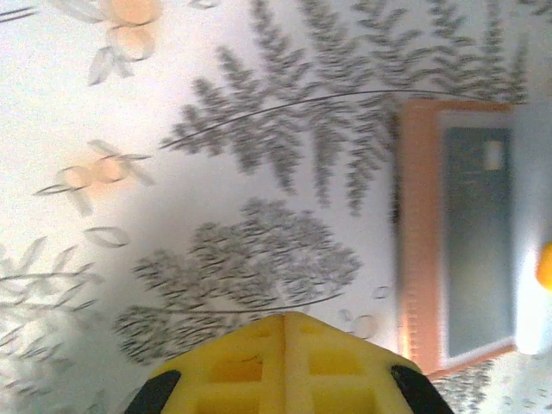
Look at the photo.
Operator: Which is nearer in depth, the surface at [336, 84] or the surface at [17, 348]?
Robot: the surface at [17, 348]
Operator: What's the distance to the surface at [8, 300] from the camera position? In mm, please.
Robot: 79 millimeters
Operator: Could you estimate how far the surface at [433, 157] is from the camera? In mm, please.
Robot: 117 millimeters
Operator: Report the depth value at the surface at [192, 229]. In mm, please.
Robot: 95 millimeters
